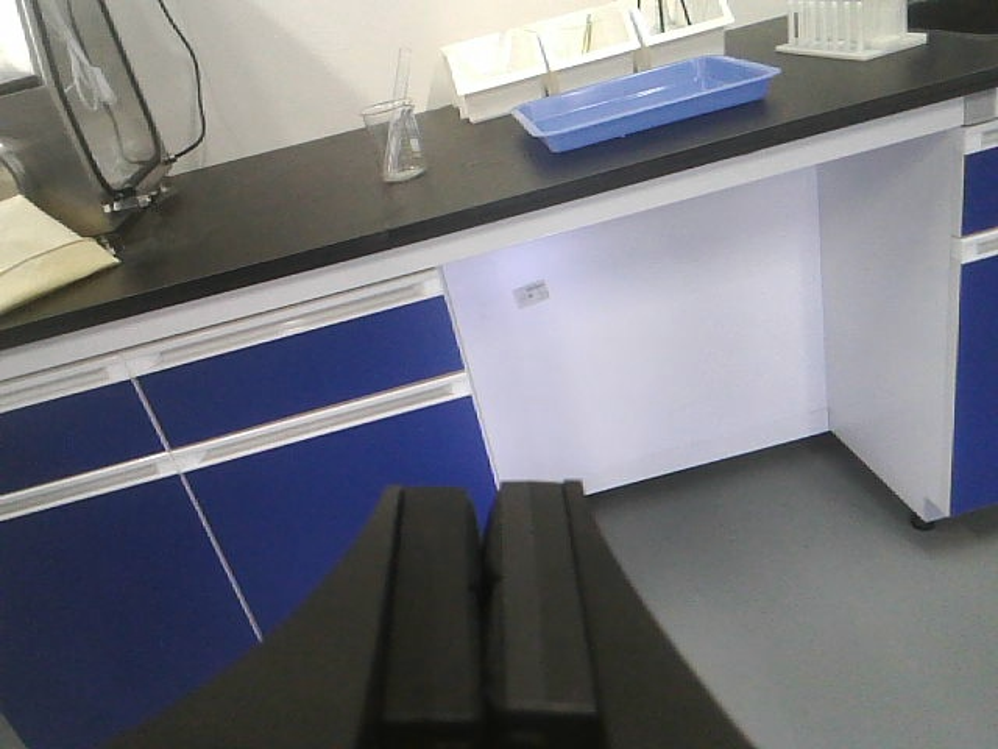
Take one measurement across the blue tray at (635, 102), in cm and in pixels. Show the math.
Actual span ≈ 32.3 cm
Edges: (528, 131), (769, 67)
Apparent span = √((769 - 528)² + (131 - 67)²) = 249 px
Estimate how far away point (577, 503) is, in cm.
10.7
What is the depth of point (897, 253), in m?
1.14
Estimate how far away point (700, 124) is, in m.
0.96
